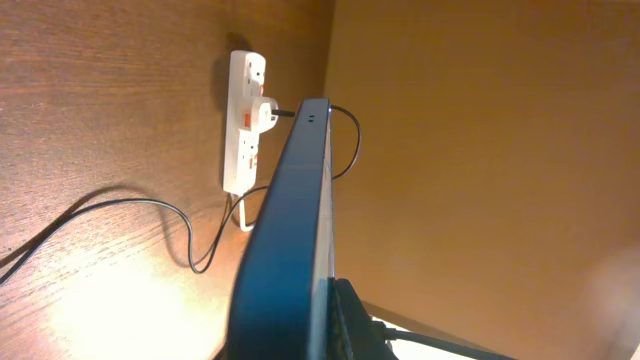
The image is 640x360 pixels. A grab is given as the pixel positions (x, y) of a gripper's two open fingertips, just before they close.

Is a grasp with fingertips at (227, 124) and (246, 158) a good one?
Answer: No

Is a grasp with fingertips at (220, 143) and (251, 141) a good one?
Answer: Yes

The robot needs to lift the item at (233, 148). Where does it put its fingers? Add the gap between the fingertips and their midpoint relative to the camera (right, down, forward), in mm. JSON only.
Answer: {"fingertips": [[265, 134], [267, 91]], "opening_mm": 62, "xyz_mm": [-77, -96, 462]}

